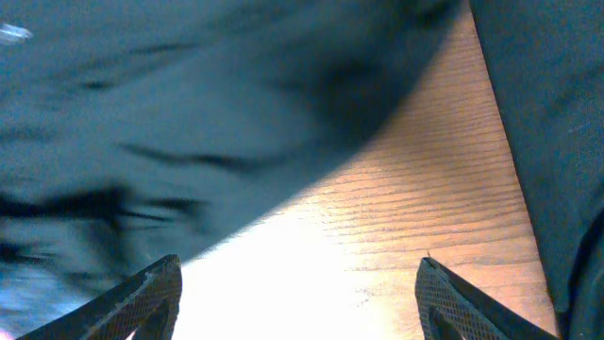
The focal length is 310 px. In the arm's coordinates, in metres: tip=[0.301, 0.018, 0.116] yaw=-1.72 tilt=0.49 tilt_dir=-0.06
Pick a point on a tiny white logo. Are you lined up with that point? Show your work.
Tiny white logo: at (15, 34)
Spot straight below the gripper: (307, 227)
Error right in the image ~ -0.227 m
Error up in the image ~ 0.147 m
Image right, in the arm's axes = (cos(yaw), sin(yaw)) = (cos(-1.72), sin(-1.72)) = (-0.149, -0.989)
Image up, in the arm's axes = (-sin(yaw), cos(yaw)) = (0.989, -0.149)
Move = error right * image right + error up * image up = -0.227 * (-0.149, -0.989) + 0.147 * (0.989, -0.149) = (0.179, 0.203) m
Goal = tip + move = (0.301, 0.018) + (0.179, 0.203) = (0.480, 0.221) m
Distance to move = sqrt(0.179**2 + 0.203**2) = 0.271 m
Lined up (within 0.02 m)? 0.271 >= 0.02, so no
